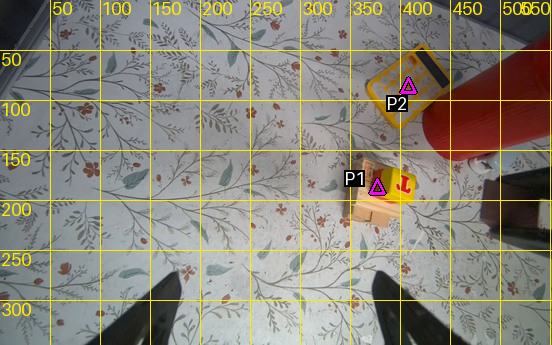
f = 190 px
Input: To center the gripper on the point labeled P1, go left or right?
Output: right
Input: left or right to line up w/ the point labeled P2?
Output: right
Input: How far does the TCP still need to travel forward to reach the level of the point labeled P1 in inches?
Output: approximately 5 inches
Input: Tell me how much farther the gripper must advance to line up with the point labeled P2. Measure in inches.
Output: approximately 11 inches
